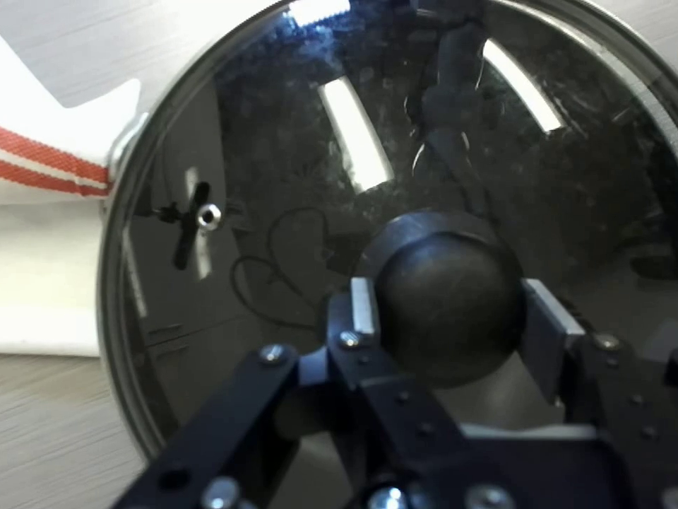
Give the depth of the point at (537, 130) relative to the camera. Tell me briefly.
Answer:
About 18.7 cm.
Any black knob in view? Reply YES or NO.
Answer:
YES
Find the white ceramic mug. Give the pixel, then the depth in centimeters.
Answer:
I don't see any white ceramic mug in this image.
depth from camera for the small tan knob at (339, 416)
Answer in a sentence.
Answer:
I can't tell, because I don't see any small tan knob.
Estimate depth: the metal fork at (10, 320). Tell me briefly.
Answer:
There isn't a metal fork in this view.
